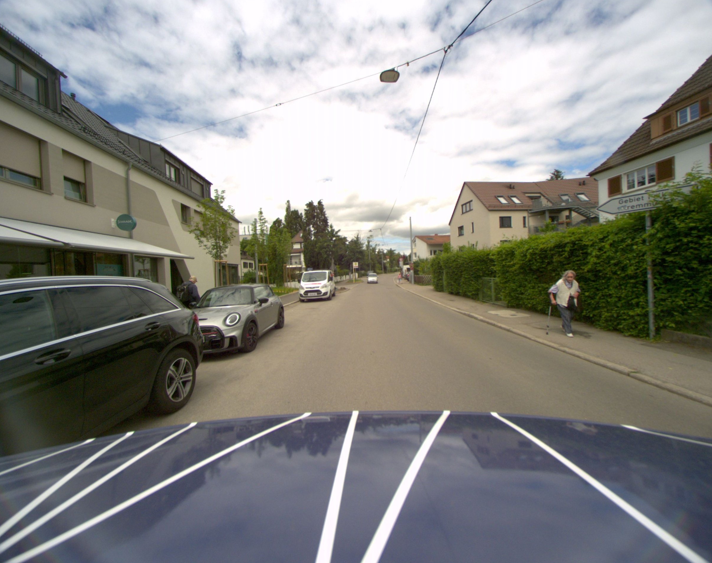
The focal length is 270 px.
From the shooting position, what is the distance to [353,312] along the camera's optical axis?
11.5m

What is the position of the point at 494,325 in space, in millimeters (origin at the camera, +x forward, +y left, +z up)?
(8165, -4198, -1333)

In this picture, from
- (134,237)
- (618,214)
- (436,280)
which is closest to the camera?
(618,214)

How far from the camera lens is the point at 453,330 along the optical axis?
8.02m

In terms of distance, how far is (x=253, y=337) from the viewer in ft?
19.2

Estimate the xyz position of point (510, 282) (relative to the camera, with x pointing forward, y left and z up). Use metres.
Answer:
(10.27, -5.92, -0.06)

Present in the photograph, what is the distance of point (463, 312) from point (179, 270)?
16864 mm

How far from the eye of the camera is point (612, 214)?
5.67 metres

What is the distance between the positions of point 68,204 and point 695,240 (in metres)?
16.9

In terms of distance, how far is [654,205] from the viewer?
519cm

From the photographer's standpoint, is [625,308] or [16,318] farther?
[625,308]

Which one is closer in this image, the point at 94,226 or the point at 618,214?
the point at 618,214

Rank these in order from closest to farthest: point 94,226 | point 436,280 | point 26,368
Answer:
point 26,368, point 94,226, point 436,280

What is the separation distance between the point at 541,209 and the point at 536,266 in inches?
1093

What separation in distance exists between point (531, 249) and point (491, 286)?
16.4 ft

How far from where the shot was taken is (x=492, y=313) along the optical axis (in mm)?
10149

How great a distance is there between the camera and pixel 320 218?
146ft

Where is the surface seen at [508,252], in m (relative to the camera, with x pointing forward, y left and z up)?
(9.79, -5.58, 1.06)

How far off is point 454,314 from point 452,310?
749mm

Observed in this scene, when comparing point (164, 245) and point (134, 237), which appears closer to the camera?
point (134, 237)

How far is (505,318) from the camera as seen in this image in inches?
356

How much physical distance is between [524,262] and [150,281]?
58.6ft

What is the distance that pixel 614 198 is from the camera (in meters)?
17.9
